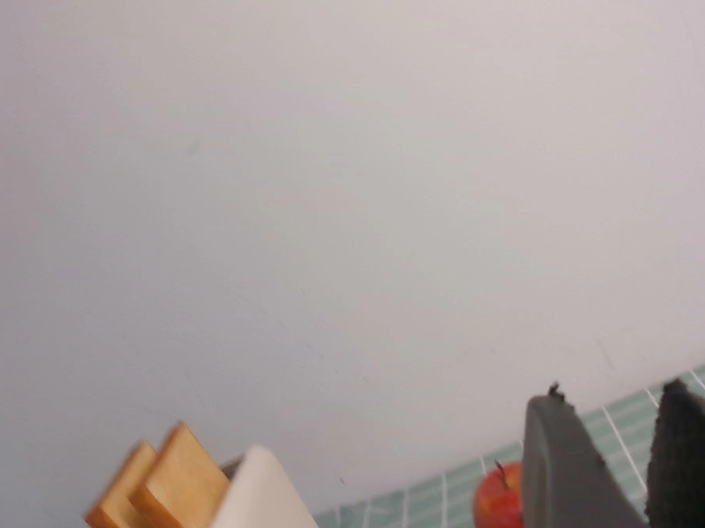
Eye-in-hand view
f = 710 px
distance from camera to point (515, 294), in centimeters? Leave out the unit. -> 76.4
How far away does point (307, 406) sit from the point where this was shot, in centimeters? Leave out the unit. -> 81.5
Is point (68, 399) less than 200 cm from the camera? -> yes
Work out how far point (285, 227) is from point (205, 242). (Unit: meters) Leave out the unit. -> 0.088
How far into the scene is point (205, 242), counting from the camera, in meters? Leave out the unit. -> 0.760
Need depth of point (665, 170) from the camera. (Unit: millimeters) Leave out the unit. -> 718
